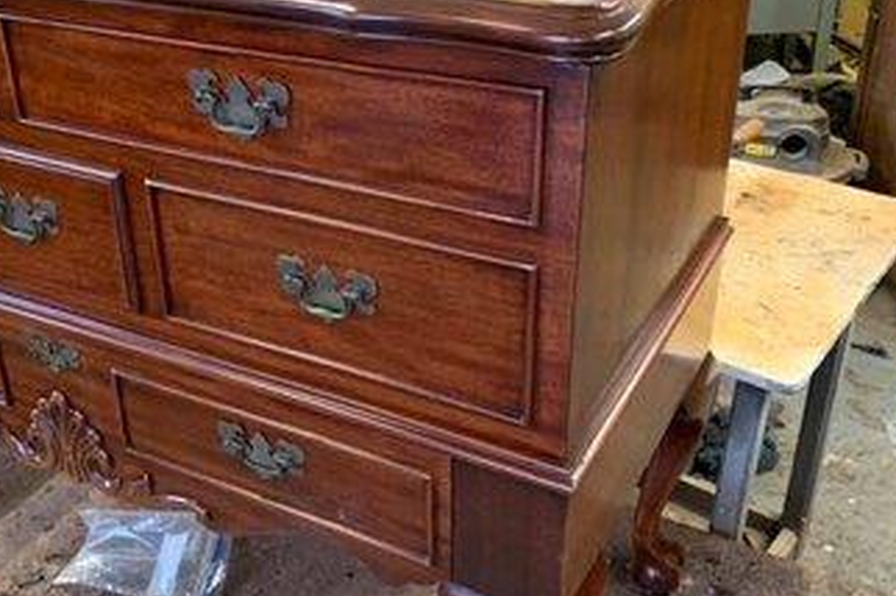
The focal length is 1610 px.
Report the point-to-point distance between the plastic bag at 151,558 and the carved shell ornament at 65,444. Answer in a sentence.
The straight-line distance between the plastic bag at 151,558 and the carved shell ornament at 65,444 is 0.33m.
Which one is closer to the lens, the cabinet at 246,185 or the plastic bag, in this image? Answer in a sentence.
Of the cabinet at 246,185 and the plastic bag, the one in front from the camera's view is the cabinet.
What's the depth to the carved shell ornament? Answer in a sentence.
In camera coordinates, the carved shell ornament has a depth of 1.81m.
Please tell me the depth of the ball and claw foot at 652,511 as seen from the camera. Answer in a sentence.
Looking through the camera, the ball and claw foot at 652,511 is about 1.99m away.
